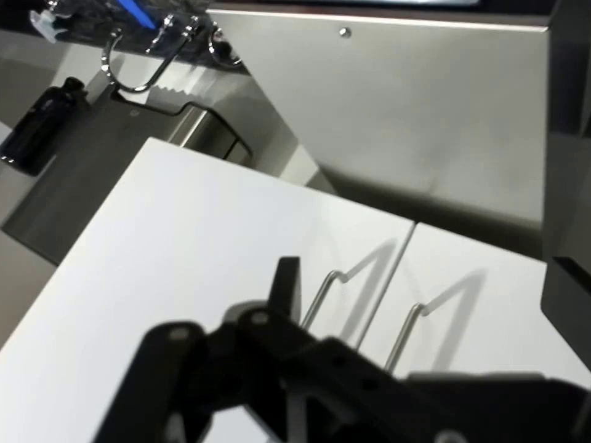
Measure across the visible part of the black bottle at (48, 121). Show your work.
Physical size ~ 31.2 cm
Opposite edges: (12, 167), (81, 82)
Size in pixels = sqrt((81 - 12)**2 + (167 - 82)**2) = 109 px
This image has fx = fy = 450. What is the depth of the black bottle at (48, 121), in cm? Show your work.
Distance from the camera = focal length * physical size / size in pixels = 450 * 31.2 / 109 = 128.8 cm
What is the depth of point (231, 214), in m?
0.505
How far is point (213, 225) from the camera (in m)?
0.506
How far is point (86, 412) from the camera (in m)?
0.450
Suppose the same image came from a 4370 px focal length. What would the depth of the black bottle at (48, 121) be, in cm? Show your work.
Distance from the camera = focal length * physical size / size in pixels = 4370 * 31.2 / 109 = 1250.9 cm
